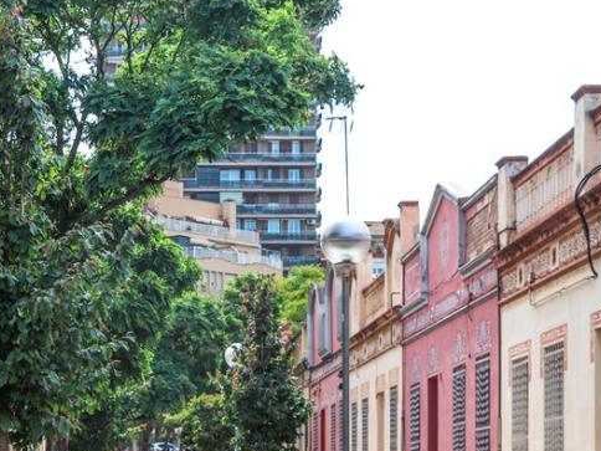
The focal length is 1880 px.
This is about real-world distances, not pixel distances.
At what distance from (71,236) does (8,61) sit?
1.47m

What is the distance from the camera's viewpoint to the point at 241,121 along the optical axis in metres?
21.1

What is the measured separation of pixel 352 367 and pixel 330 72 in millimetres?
18710

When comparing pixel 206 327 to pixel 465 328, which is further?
pixel 206 327

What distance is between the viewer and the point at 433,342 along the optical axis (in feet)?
100

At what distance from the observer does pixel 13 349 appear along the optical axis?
13.9 metres

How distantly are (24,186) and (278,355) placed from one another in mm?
25331

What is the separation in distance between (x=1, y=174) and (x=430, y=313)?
17144mm

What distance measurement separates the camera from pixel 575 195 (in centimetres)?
1971

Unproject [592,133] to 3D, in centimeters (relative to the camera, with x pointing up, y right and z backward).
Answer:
(96, 305, -1982)

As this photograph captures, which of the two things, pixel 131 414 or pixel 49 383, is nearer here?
pixel 49 383

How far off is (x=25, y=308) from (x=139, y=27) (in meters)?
11.0

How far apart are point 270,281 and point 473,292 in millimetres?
14681

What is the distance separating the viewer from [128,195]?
22.1 meters

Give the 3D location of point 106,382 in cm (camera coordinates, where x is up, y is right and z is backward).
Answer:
(-124, -154, -1481)

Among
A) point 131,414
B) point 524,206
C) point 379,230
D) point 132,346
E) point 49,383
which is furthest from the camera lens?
point 379,230

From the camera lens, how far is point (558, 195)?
842 inches

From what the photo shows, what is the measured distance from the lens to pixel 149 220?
26.9 metres

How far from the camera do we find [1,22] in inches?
579

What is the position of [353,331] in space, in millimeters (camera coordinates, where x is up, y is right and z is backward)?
(-2372, 1184, -42280)

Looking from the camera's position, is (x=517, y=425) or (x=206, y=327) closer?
(x=517, y=425)

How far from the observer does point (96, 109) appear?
72.5 feet

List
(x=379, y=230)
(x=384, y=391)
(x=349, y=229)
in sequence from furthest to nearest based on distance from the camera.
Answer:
(x=379, y=230) → (x=384, y=391) → (x=349, y=229)
